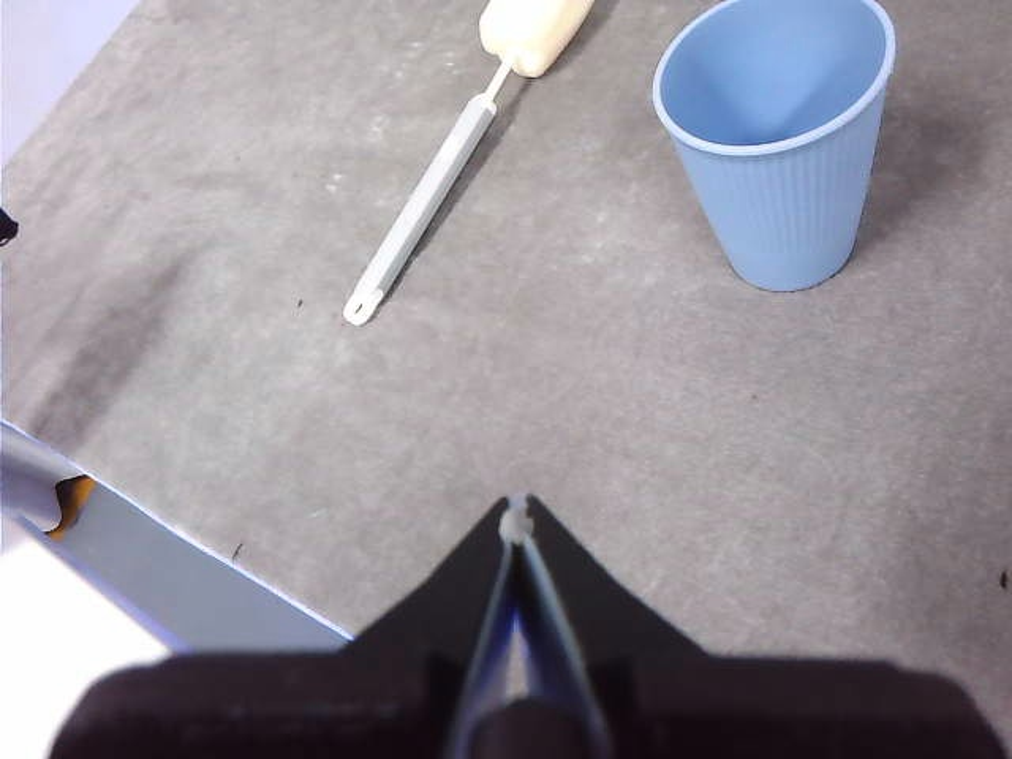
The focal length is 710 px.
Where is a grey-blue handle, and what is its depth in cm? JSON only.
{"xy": [459, 146], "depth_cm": 45.0}
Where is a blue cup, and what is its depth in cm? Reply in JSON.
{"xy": [770, 86], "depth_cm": 29.8}
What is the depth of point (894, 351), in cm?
30.2
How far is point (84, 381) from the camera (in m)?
0.510
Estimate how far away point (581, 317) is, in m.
0.372
